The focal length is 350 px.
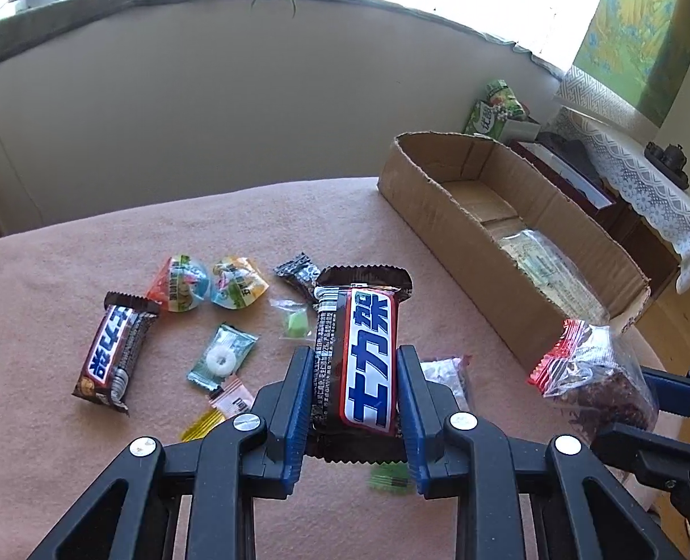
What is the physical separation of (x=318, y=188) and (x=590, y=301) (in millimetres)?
270

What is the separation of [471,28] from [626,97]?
103.6 centimetres

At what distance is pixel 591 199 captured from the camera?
2.586 ft

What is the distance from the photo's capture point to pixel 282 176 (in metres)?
0.76

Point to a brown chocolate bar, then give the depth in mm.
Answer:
[359, 355], 113 mm

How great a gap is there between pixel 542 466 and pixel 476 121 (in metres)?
0.96

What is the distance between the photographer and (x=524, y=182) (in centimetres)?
35.6

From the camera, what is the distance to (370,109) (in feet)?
2.36

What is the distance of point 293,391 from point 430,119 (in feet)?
2.87

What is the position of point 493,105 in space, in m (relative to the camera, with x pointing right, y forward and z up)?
(0.387, 0.769, 0.453)

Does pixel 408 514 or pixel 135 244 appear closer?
pixel 408 514

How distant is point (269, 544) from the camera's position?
0.13 m

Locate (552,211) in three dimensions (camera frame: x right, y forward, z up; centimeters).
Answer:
(23.0, 33.2, 7.4)

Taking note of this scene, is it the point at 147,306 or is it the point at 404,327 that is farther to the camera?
the point at 404,327

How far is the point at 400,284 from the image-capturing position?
0.461 feet

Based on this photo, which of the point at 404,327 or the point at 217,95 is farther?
the point at 217,95

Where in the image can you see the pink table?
[21,343]

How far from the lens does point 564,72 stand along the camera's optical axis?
2.666ft

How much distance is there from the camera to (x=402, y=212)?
317mm

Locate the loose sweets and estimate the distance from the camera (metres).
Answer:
[226,281], 0.216 metres
